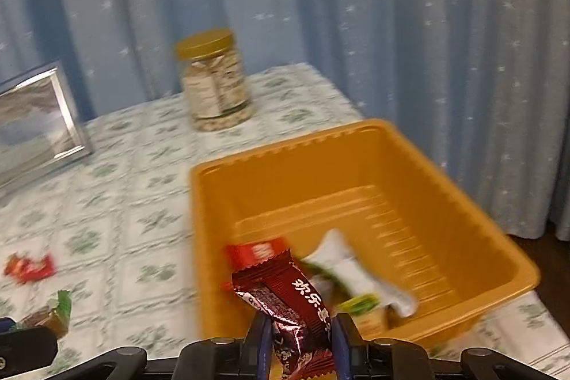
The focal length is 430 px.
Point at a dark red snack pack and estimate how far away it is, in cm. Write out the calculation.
Pixel: (275, 288)
Edge pixels: (263, 262), (315, 376)
Size in pixels = sqrt((315 - 263)**2 + (376 - 262)**2) = 125 px
Physical size ~ 4.3 cm
Depth = focal length * physical size / size in pixels = 430 * 4.3 / 125 = 14.8 cm
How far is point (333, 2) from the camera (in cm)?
87.6
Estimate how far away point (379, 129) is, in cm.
44.1
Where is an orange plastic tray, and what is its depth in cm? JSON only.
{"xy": [358, 178], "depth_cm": 46.0}
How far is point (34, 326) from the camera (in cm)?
15.4
